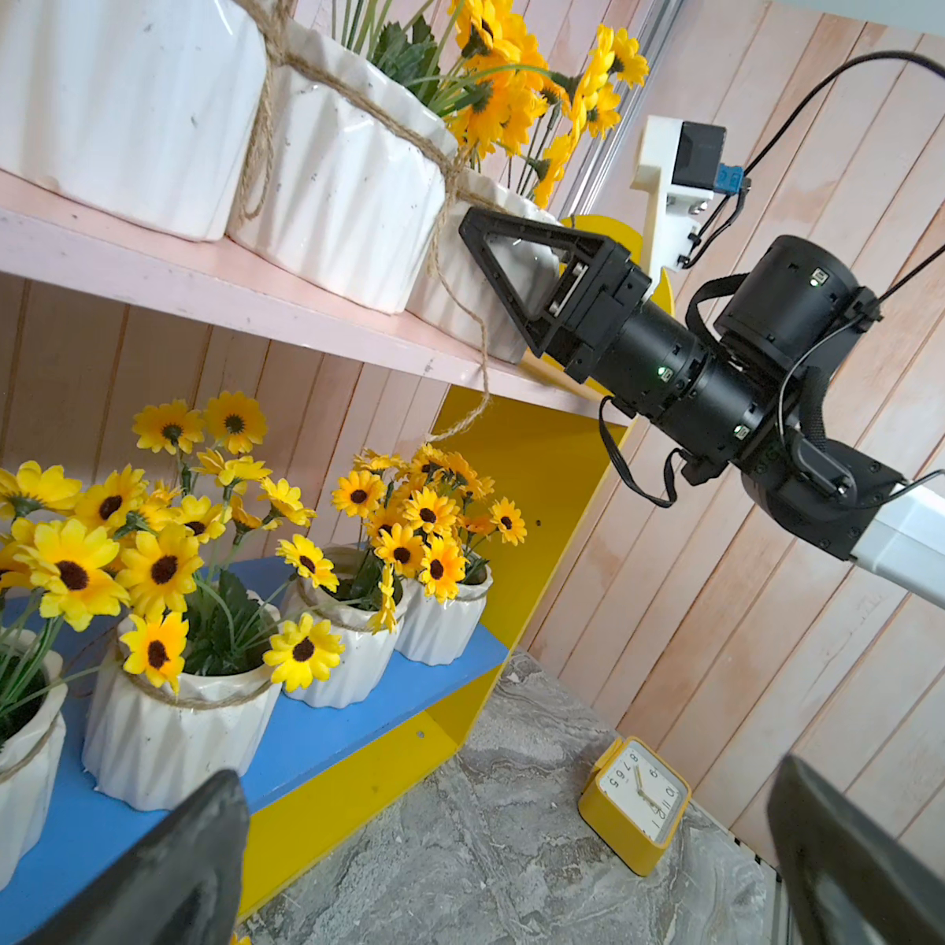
(1) I'd like the distance from the camera to the sunflower pot @ (104, 96).
A: 0.134 meters B: 0.199 meters
Solution: A
(2) To get the sunflower pot @ (104, 96) straight ahead of the gripper, up or down in its camera view?
A: down B: up
Solution: B
(3) Left of the end effector or right of it, where's the blue board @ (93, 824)?
A: left B: right
Solution: A
(4) The blue board: still ahead of the fingertips after they advance 0.19 meters in the direction they face?
A: No B: Yes
Solution: A
(5) What's the left-right separation from the fingertips to the sunflower pot @ (104, 96)?
A: 0.103 meters right B: 0.103 meters left
Solution: B
